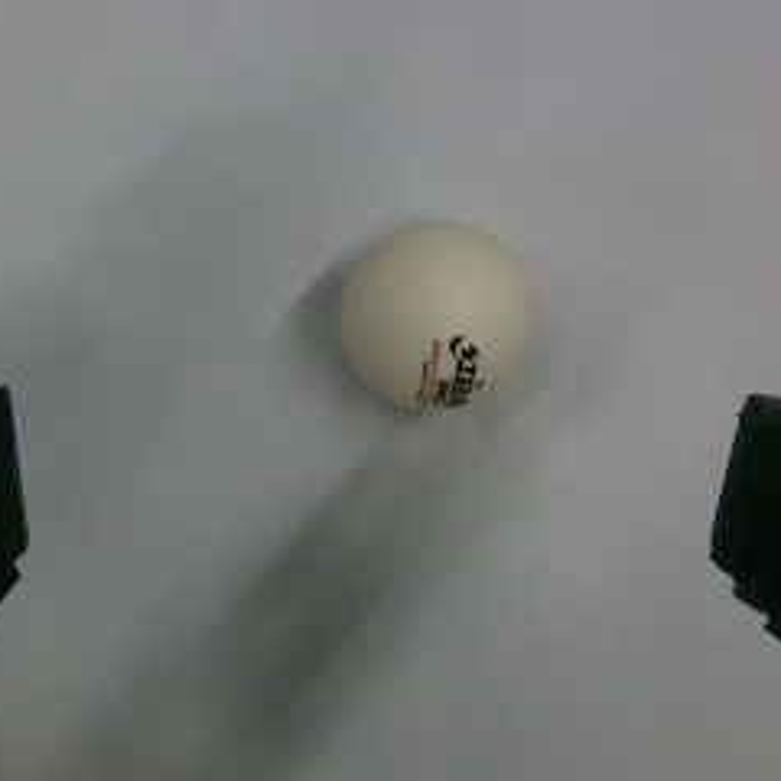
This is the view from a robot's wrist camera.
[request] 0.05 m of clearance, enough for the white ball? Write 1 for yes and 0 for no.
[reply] 1
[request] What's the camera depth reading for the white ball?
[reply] 0.132 m.
